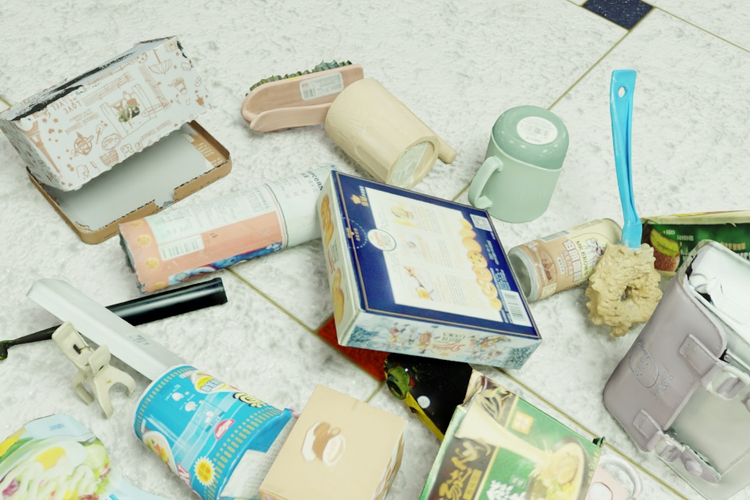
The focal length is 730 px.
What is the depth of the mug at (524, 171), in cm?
77.1
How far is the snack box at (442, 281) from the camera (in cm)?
66.5
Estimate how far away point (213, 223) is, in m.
0.66
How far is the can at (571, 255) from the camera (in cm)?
73.5
